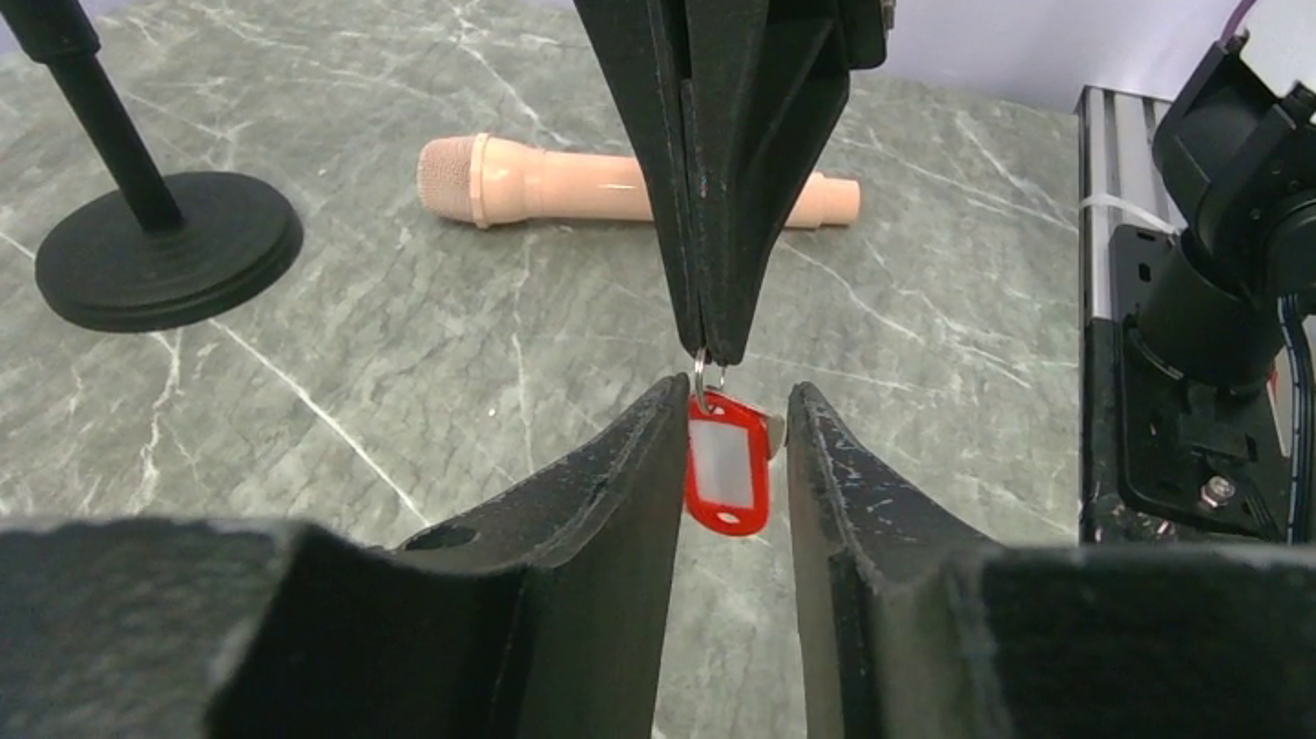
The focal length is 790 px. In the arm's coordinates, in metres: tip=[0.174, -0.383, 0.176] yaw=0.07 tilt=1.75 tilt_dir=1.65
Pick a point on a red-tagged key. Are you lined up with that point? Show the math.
Red-tagged key: at (727, 429)
Going straight down, the gripper lands at: (712, 737)
Error right in the picture: about -0.001 m
Error up in the picture: about 0.016 m
Picture right, in the arm's axes = (cos(yaw), sin(yaw)) = (cos(0.07), sin(0.07)) = (0.998, 0.070)
Picture up, in the arm's axes = (-sin(yaw), cos(yaw)) = (-0.070, 0.998)
Move = error right * picture right + error up * picture up = -0.001 * (0.998, 0.070) + 0.016 * (-0.070, 0.998) = (-0.002, 0.016) m
New position = tip + move = (0.174, -0.383) + (-0.002, 0.016) = (0.172, -0.367) m
Distance to move = sqrt((-0.002)^2 + 0.016^2) = 0.016 m
Lined up (within 0.02 m)? 0.016 < 0.02, so yes
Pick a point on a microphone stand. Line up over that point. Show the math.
Microphone stand: at (179, 245)
Going straight down, the gripper lands at: (712, 737)
Error right in the picture: about -0.270 m
Error up in the picture: about 0.199 m
Picture right, in the arm's axes = (cos(yaw), sin(yaw)) = (cos(0.07), sin(0.07)) = (0.998, 0.070)
Picture up, in the arm's axes = (-sin(yaw), cos(yaw)) = (-0.070, 0.998)
Move = error right * picture right + error up * picture up = -0.270 * (0.998, 0.070) + 0.199 * (-0.070, 0.998) = (-0.283, 0.180) m
New position = tip + move = (0.174, -0.383) + (-0.283, 0.180) = (-0.109, -0.203) m
Distance to move = sqrt((-0.283)^2 + 0.180^2) = 0.335 m
Lined up before the move (within 0.02 m)? 0.335 >= 0.02, so no
